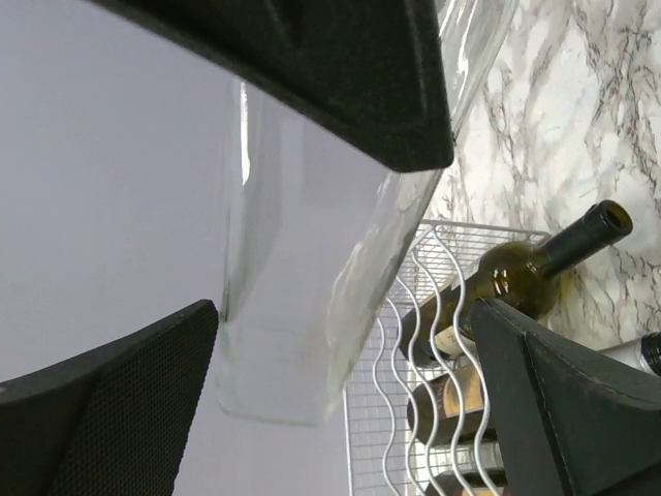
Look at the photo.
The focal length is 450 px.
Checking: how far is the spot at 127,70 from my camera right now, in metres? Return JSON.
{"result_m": 0.648}
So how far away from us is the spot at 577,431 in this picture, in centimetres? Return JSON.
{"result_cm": 7.8}
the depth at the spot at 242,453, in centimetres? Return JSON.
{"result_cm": 60.3}
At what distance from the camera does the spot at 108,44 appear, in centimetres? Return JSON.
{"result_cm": 64.7}
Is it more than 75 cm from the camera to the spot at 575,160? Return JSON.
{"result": false}
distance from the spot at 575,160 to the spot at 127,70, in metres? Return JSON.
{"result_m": 0.592}
